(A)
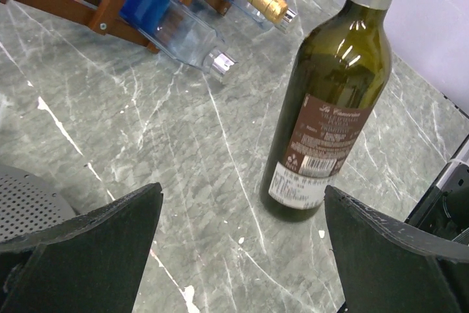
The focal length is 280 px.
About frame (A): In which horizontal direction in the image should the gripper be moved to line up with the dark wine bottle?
right
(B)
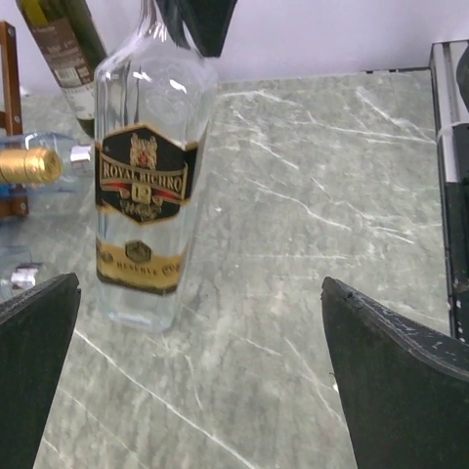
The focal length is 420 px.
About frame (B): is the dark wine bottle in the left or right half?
left
